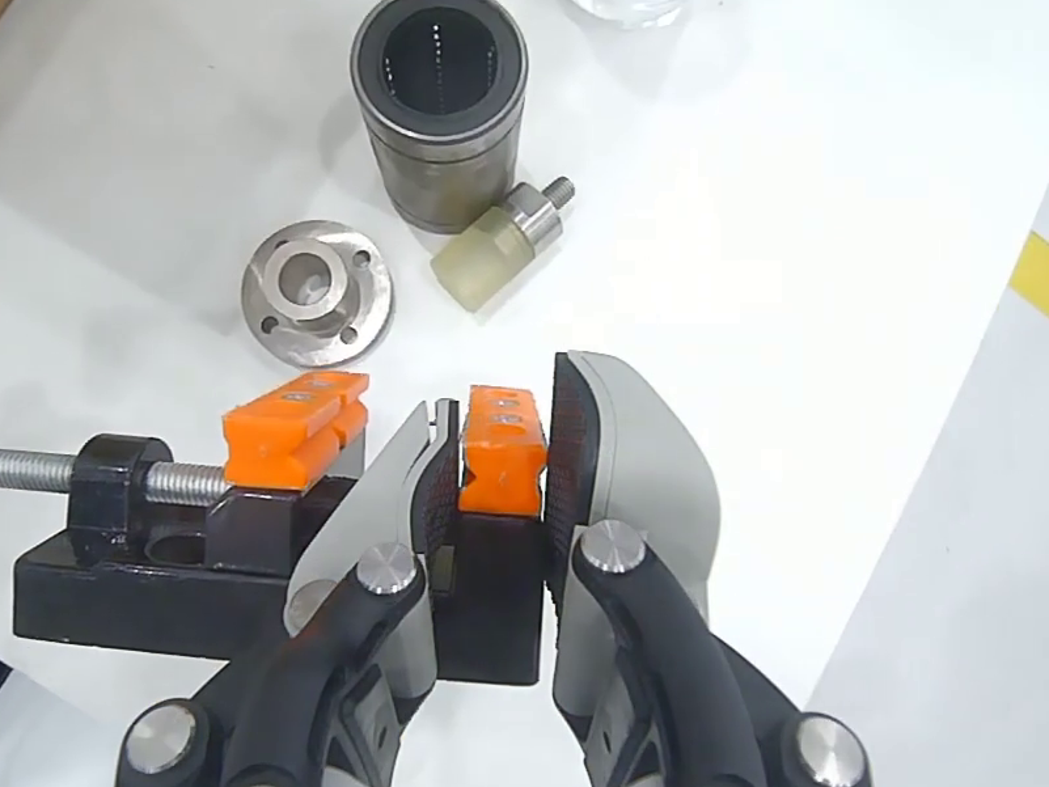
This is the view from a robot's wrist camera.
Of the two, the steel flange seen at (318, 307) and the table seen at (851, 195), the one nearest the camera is the steel flange.
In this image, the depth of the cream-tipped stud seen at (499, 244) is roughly 0.23 m.
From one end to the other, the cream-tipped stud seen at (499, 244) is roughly 0.06 m.
